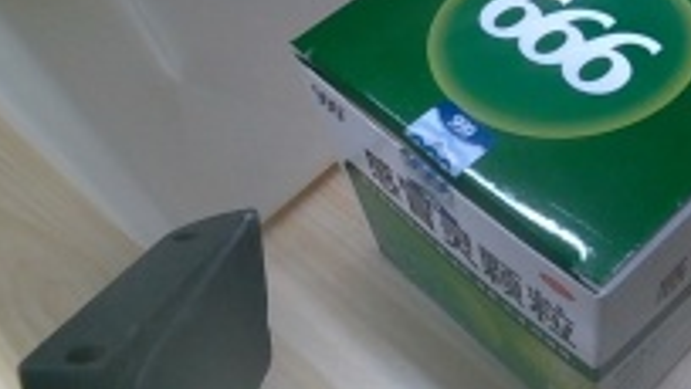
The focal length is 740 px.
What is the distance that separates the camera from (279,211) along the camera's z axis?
23.2 centimetres

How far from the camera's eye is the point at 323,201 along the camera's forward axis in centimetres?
23.0

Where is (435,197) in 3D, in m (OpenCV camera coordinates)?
(0.018, 0.001, 0.141)

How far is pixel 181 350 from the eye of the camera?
77 millimetres

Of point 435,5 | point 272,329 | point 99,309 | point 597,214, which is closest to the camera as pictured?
point 99,309

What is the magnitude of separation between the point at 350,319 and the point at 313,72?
7.5 centimetres

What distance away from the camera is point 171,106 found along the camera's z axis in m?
0.180

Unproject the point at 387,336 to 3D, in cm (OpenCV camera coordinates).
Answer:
(1.2, 3.8, 19.7)

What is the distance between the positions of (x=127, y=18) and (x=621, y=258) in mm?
110

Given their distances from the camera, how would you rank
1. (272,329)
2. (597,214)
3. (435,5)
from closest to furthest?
(597,214) → (435,5) → (272,329)

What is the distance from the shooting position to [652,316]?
131 millimetres

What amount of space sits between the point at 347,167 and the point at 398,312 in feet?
0.146

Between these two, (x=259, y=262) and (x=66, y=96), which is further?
(x=66, y=96)

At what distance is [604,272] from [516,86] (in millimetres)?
42

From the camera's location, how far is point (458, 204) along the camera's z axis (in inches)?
5.22

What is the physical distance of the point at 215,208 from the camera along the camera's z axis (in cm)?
20.9

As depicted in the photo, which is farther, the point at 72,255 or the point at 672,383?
the point at 72,255

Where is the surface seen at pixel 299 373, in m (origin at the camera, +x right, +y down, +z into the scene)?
(-0.011, 0.047, 0.197)

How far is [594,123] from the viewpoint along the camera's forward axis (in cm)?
12.5

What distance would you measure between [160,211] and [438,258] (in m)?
0.074

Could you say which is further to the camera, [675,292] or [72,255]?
[72,255]

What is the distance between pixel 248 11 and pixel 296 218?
2.80 inches

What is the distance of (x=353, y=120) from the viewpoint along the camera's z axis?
15.3 centimetres
